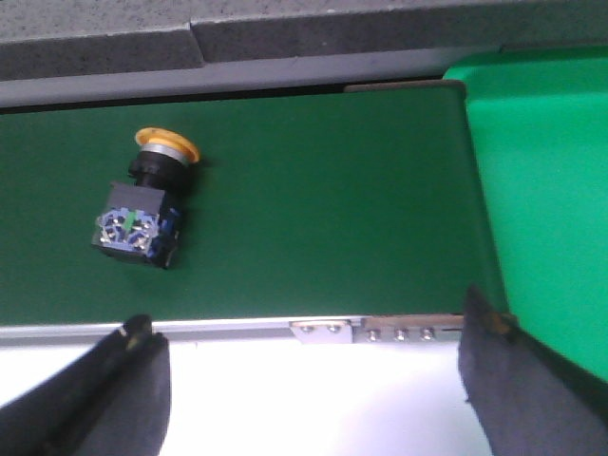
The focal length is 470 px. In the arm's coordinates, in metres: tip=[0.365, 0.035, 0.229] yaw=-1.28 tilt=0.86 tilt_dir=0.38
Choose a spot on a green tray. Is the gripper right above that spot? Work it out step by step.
Green tray: pixel (336, 204)
Spot straight below the gripper: (348, 423)
Gap right in the image ≈ 0.004 m
Gap up in the image ≈ 0.112 m
Image right, in the arm's axes = (cos(yaw), sin(yaw)) = (cos(-1.28), sin(-1.28)) = (0.287, -0.958)
Image up, in the arm's axes = (-sin(yaw), cos(yaw)) = (0.958, 0.287)
Move = gap right · image right + gap up · image up = 0.004 · (0.287, -0.958) + 0.112 · (0.958, 0.287) = (0.108, 0.028) m
Goal = tip + move = (0.365, 0.035) + (0.108, 0.028) = (0.473, 0.063) m
Length of the move = √(0.108² + 0.028²) = 0.112 m
Lined up (within 0.02 m)? 0.112 ≥ 0.02, so no
